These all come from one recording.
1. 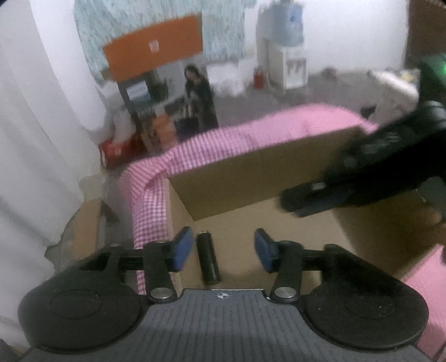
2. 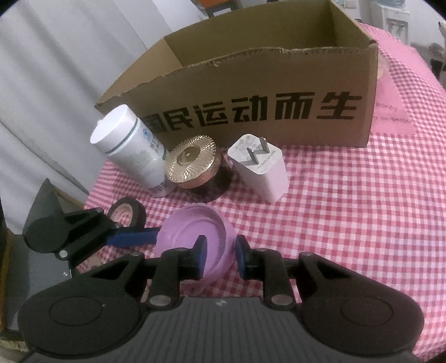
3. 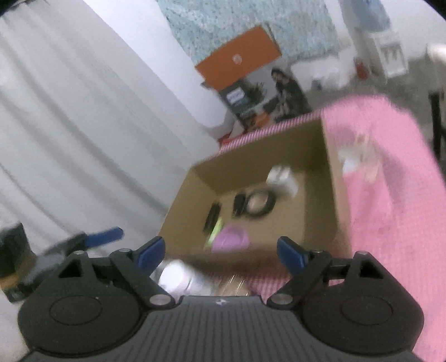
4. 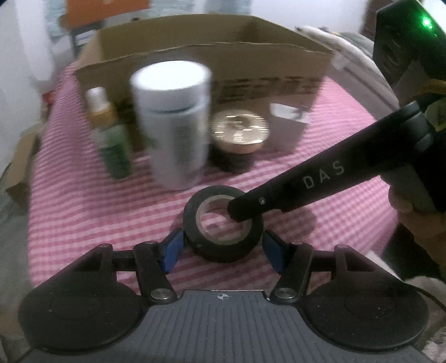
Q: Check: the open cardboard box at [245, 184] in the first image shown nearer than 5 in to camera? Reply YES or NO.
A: NO.
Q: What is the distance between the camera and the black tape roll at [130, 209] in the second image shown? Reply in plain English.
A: The black tape roll at [130, 209] in the second image shown sits 9.3 in from the camera.
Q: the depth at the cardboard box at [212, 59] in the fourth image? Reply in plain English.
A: The estimated depth of the cardboard box at [212, 59] in the fourth image from the camera is 6.5 in.
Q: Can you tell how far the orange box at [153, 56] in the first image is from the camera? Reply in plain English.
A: The range from the camera to the orange box at [153, 56] in the first image is 29.3 in.
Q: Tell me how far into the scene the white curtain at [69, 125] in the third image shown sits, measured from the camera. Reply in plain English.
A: The camera is separated from the white curtain at [69, 125] in the third image shown by 37.1 in.
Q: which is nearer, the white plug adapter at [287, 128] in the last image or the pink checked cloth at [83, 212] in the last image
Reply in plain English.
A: Out of the white plug adapter at [287, 128] in the last image and the pink checked cloth at [83, 212] in the last image, closest to the camera is the pink checked cloth.
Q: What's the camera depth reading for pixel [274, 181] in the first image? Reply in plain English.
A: From the lens, pixel [274, 181] in the first image is about 12.2 in away.
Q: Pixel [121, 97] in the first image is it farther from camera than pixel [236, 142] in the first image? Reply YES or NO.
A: YES.
